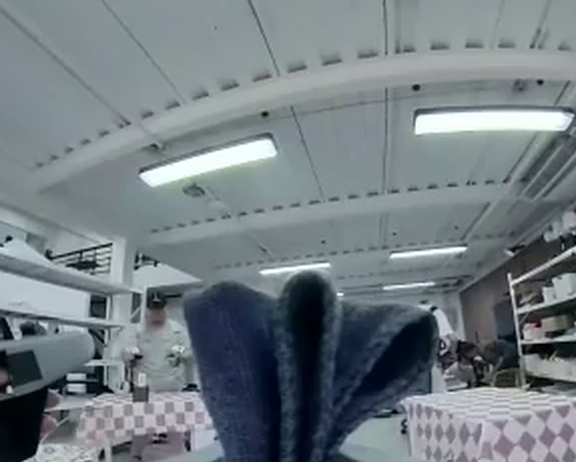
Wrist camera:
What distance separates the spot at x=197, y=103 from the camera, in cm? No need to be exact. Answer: 221
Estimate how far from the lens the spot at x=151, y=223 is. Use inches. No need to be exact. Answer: 162
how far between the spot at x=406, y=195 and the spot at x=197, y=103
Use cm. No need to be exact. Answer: 258
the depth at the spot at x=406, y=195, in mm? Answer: 3605
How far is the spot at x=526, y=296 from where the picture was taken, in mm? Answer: 3595
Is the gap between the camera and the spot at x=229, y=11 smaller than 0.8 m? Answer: nope
